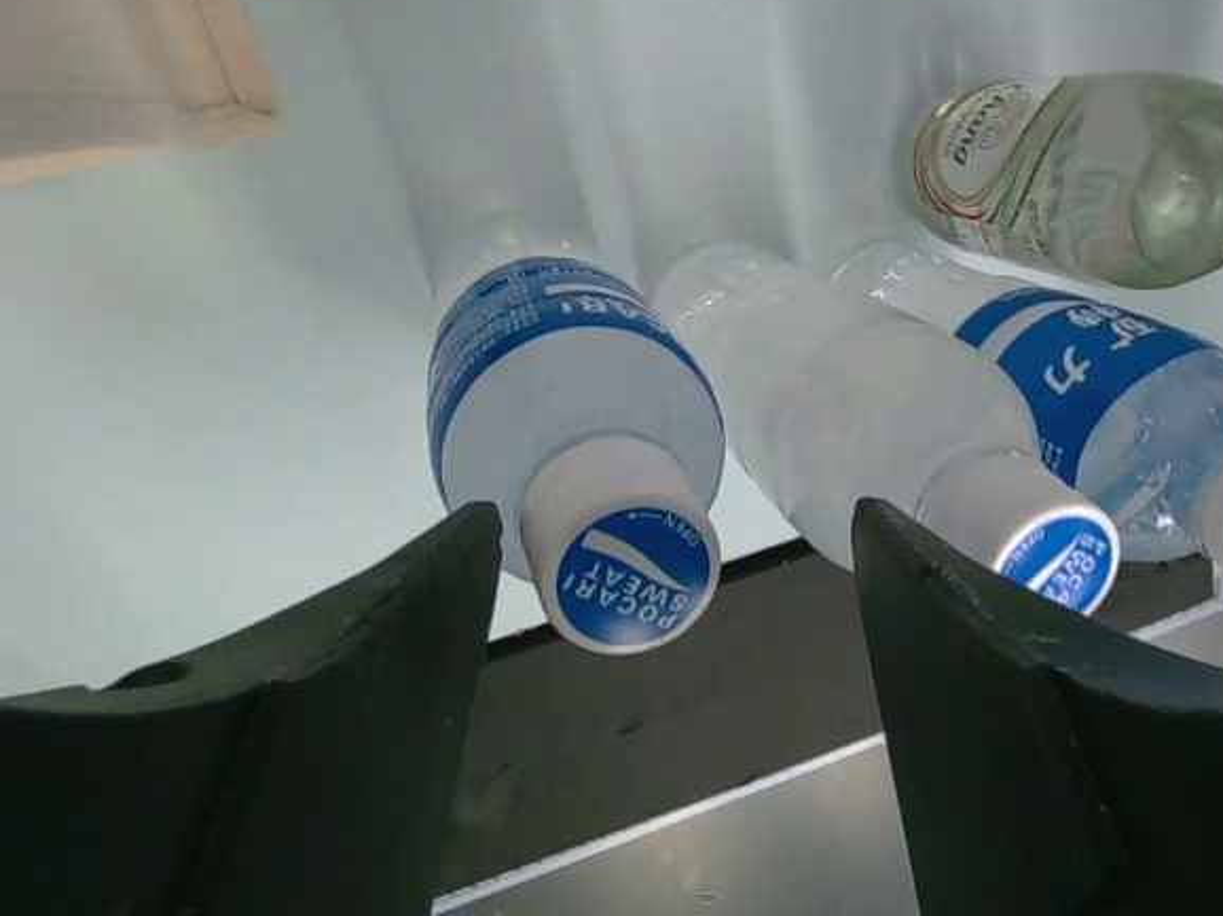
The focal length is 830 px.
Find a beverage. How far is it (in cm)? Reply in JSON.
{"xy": [1135, 180], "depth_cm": 22.9}
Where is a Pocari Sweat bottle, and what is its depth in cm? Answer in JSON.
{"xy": [849, 398], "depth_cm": 18.8}
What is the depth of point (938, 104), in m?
0.335
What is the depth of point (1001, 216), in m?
0.277
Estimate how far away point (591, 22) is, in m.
0.291
